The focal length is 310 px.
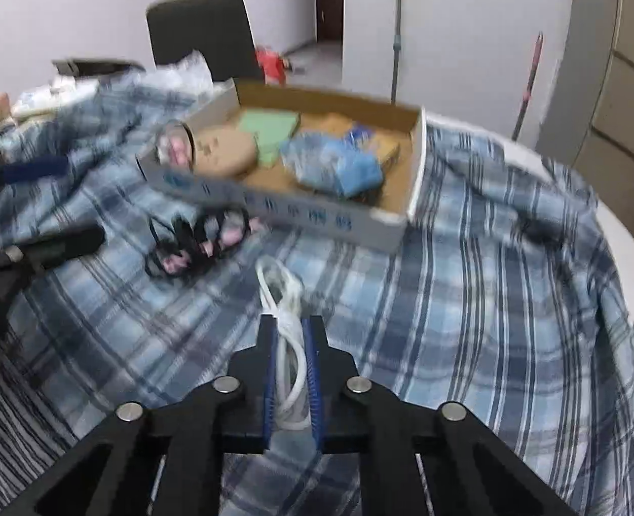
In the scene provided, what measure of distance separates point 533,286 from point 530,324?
0.130ft

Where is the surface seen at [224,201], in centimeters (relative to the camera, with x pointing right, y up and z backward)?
(-7.5, 4.6, -24.4)

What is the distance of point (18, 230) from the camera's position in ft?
0.708

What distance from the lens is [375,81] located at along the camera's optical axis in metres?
1.221

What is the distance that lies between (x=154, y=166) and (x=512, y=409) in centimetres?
33.3

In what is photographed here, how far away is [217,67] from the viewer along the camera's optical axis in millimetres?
925

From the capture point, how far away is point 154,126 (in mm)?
320

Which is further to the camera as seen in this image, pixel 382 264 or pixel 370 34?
pixel 370 34

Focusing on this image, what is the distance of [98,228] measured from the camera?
0.399ft

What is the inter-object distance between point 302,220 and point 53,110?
0.491 m

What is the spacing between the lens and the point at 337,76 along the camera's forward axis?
8.735 ft

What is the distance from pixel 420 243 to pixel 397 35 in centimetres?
120.5

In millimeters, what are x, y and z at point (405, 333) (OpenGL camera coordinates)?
(57, -48, -190)

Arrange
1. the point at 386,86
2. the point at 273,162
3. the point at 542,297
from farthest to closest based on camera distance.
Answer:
the point at 386,86 > the point at 273,162 > the point at 542,297

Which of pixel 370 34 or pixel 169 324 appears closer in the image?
pixel 169 324

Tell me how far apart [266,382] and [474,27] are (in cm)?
137.5

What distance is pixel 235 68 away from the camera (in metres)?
0.958

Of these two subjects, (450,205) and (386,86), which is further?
(386,86)

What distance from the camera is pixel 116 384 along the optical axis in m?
0.150

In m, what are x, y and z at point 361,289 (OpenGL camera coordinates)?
(0.031, -0.021, -0.211)

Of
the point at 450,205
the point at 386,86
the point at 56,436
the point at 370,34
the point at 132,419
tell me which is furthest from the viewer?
the point at 386,86

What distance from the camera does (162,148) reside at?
0.810 ft

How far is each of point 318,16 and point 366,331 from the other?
14.050ft
